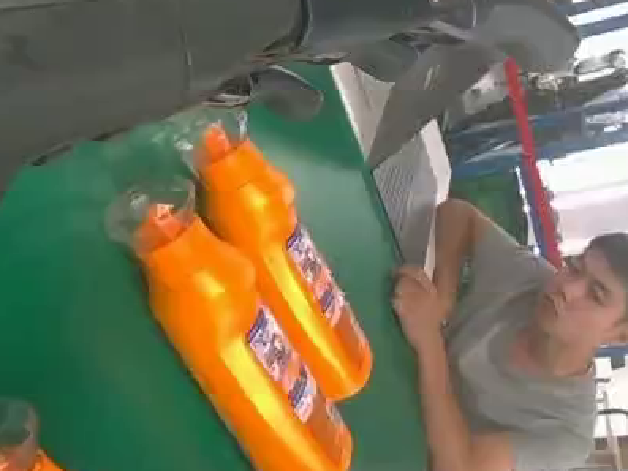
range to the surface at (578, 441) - 39.9 inches
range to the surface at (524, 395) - 39.9 inches
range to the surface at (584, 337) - 37.2 inches
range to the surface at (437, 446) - 38.1 inches
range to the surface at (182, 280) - 17.6 inches
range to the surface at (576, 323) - 37.0 inches
